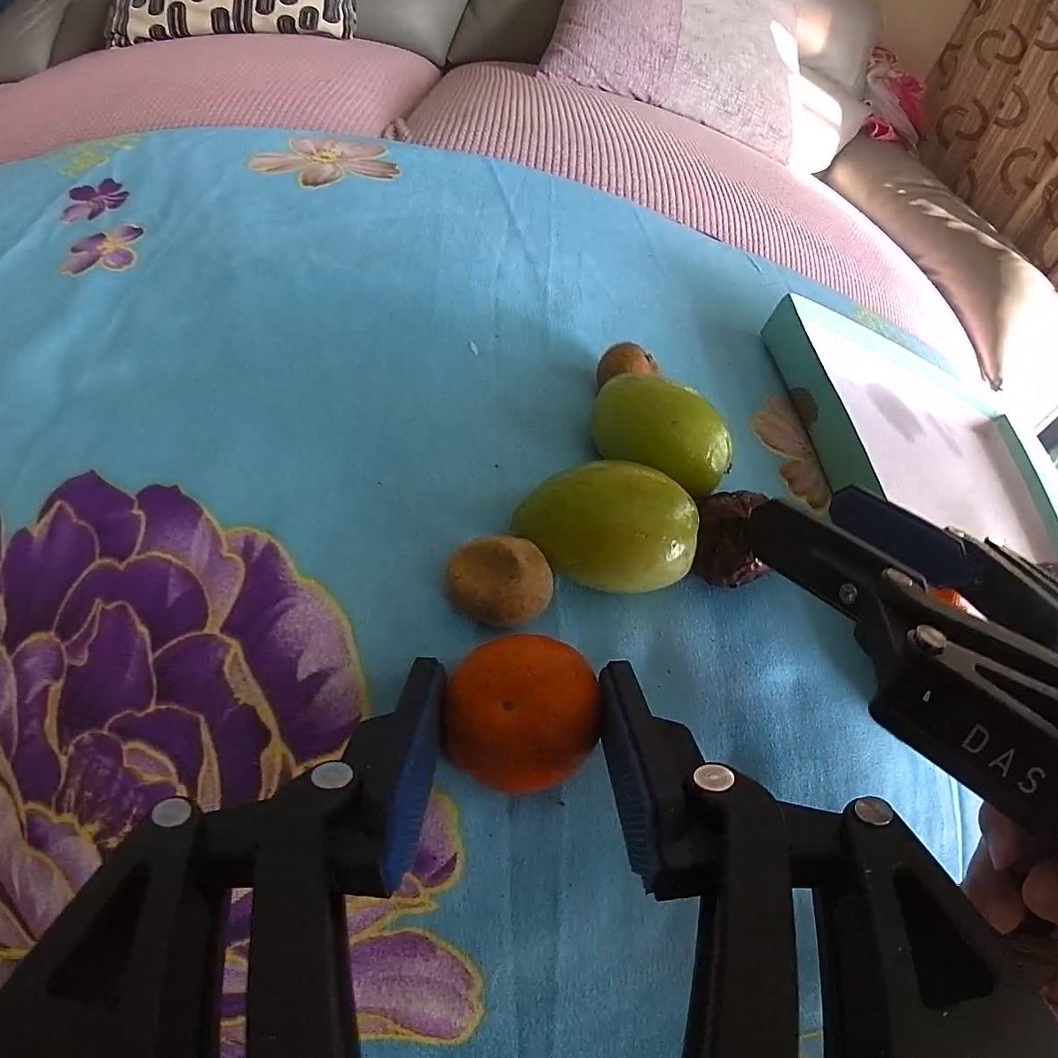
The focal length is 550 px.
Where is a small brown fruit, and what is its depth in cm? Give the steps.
Location: (498, 579)
Opposite edges: (446, 581), (552, 581)
Apparent size = 552 − 446 = 106 px
Real size ≈ 2.7 cm
Depth = focal length × real size ÷ apparent size = 550 × 2.7 ÷ 106 = 14.0 cm
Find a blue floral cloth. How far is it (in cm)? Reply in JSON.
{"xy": [153, 443], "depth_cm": 13.6}
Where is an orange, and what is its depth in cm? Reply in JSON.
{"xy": [523, 700], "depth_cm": 10.7}
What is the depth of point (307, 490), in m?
0.14
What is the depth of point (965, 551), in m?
0.13
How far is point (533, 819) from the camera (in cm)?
11.7
